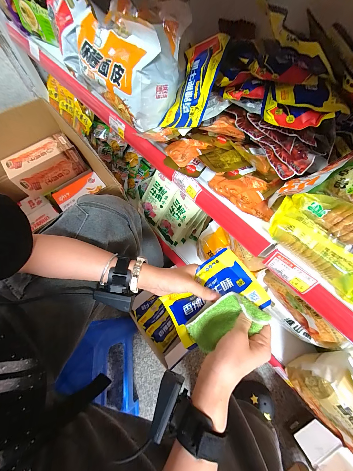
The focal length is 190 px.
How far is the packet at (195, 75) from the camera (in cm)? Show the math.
Edges: (213, 35), (179, 128)
True span ≈ 19.4 cm
Span in the image = sqrt((213 - 179)^2 + (128 - 35)^2) = 99 px
Depth = focal length * true span / span in the image = 190 * 19.4 / 99 = 37.2 cm
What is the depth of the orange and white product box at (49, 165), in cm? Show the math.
Edges: (12, 183), (77, 150)
True span ≈ 26.6 cm
Span in the image = sqrt((77 - 12)^2 + (183 - 150)^2) = 73 px
Depth = focal length * true span / span in the image = 190 * 26.6 / 73 = 69.2 cm
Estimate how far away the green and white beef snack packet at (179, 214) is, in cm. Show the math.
Edges: (190, 199), (165, 241)
True span ≈ 17.3 cm
Span in the image = sqrt((190 - 165)^2 + (241 - 199)^2) = 49 px
Depth = focal length * true span / span in the image = 190 * 17.3 / 49 = 67.1 cm
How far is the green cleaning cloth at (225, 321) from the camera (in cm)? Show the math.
Edges: (196, 344), (258, 306)
True span ≈ 11.1 cm
Span in the image = sqrt((258 - 196)^2 + (344 - 306)^2) = 73 px
Depth = focal length * true span / span in the image = 190 * 11.1 / 73 = 28.9 cm
